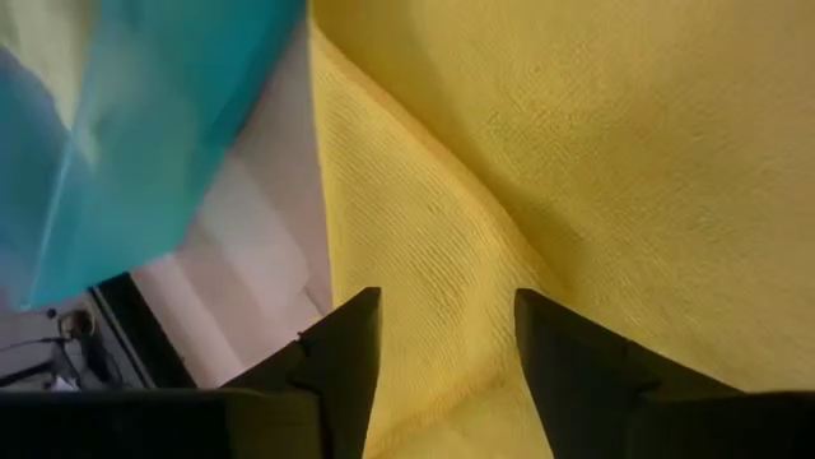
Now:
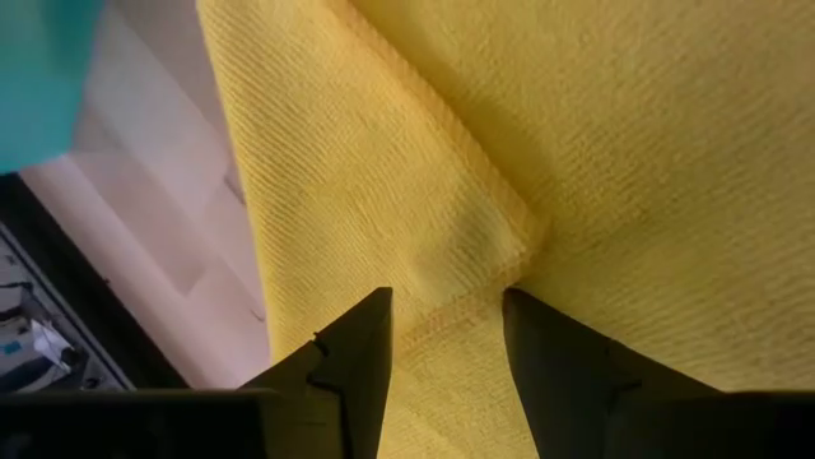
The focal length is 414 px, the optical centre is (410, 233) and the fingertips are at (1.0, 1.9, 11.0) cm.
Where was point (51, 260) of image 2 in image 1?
[142, 343]
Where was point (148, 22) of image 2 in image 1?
[261, 165]
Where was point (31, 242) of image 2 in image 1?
[130, 329]
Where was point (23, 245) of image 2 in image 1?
[122, 326]
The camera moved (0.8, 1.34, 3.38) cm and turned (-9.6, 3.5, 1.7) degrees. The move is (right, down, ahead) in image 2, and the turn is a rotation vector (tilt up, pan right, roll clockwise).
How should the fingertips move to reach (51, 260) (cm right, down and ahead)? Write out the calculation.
In image 1: (142, 343)
Lens distortion: small
Without the rotation = (142, 343) rotated by (9.6, -3.5, -1.7) degrees = (116, 283)
Disparity in x = 116 − 51 = 65 px
Pixels from centre = 116 − 410 = -294 px
Depth = (focal length × move right − pixels from centre × move ahead) ÷ disparity = (414 × 0.8 − (-294) × 3.38) ÷ 65 = (331.2 − (-993.72)) ÷ 65 = 1324.92 ÷ 65 = 20.4 cm
Right of the camera ≈ -18.0 cm
Down from the camera ≈ 1.4 cm
Offset = (right, down, depth) − fingertips = (-18.0, 1.4, 20.4) − (1.0, 1.9, 11.0) = (-19.0, -0.5, 9.4) cm
Between the fingers? no
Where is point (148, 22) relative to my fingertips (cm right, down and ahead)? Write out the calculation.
In image 1: (261, 165)
Lens distortion: small
Without the rotation = (261, 165) rotated by (9.6, -3.5, -1.7) degrees = (221, 94)
Disparity in x = 221 − 148 = 73 px
Pixels from centre = 221 − 410 = -189 px
Depth = (focal length × move right − pixels from centre × move ahead) ÷ disparity = (414 × 0.8 − (-189) × 3.38) ÷ 73 = (331.2 − (-638.82)) ÷ 73 = 970.02 ÷ 73 = 13.3 cm
Right of the camera ≈ -8.6 cm
Down from the camera ≈ -6.9 cm
Offset = (right, down, depth) − fingertips = (-8.6, -6.9, 13.3) − (1.0, 1.9, 11.0) = (-9.6, -8.8, 2.3) cm
Between the fingers? no
